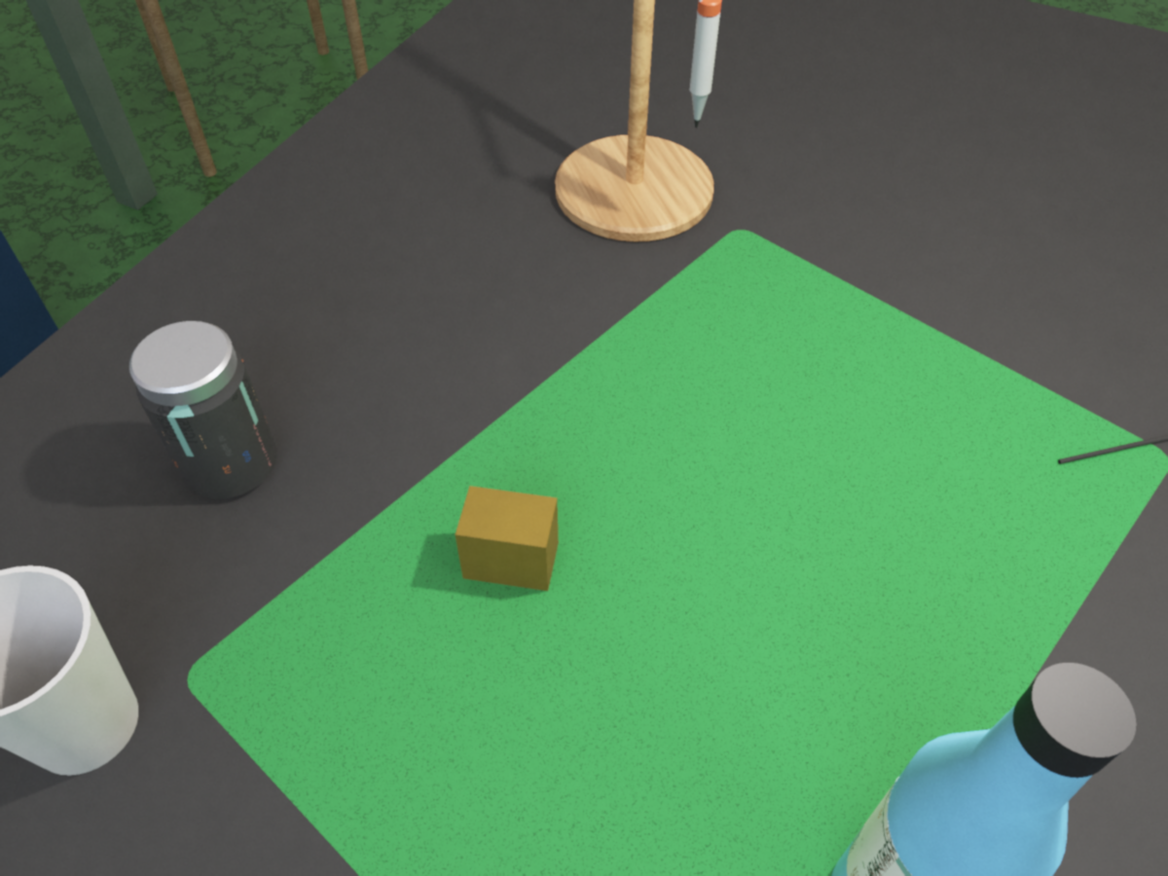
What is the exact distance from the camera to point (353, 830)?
1.620 ft

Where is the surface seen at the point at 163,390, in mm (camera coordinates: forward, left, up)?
(540, 234, 26)

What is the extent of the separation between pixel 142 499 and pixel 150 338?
117mm

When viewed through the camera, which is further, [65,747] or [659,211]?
[659,211]

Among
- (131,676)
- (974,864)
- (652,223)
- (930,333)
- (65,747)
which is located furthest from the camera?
(652,223)

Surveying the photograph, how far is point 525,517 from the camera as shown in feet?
1.82

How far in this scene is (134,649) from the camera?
55.6cm

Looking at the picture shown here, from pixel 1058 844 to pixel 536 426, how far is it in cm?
40.5

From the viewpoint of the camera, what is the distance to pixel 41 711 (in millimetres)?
442

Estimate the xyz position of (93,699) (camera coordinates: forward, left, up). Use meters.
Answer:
(0.472, 0.238, -0.127)

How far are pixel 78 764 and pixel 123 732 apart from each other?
0.03 m

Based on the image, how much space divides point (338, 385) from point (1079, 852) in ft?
1.73

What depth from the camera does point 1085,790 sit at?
50.8 cm

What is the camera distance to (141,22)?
8.458ft

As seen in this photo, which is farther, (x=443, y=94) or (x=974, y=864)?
(x=443, y=94)

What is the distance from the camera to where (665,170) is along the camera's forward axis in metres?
0.82

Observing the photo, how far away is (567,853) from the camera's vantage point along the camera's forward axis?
0.49m
